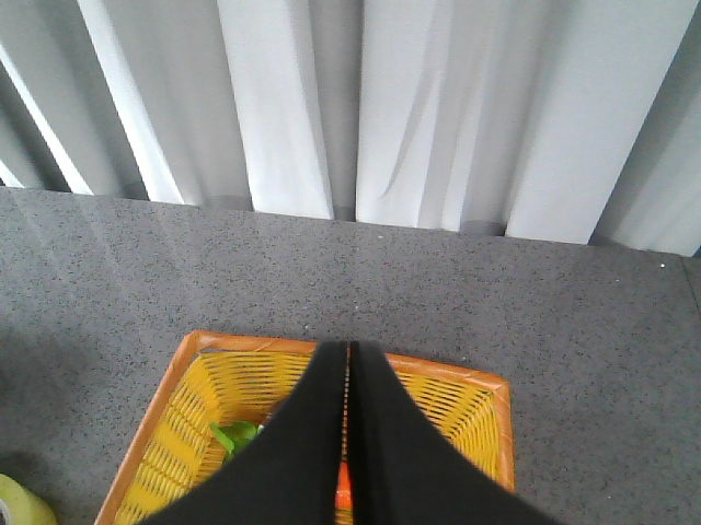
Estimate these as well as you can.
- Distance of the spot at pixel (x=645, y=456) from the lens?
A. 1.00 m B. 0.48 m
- B
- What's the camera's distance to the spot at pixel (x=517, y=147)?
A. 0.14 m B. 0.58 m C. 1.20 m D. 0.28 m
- B
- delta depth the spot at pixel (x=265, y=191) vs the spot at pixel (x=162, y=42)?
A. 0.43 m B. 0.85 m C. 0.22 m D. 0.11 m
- D
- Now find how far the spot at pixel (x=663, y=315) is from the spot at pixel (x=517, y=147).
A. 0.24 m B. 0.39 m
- A
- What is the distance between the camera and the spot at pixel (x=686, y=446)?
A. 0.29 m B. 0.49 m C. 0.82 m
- B
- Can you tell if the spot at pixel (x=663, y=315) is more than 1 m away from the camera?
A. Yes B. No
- B
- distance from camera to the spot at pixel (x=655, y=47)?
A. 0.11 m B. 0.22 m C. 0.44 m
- C
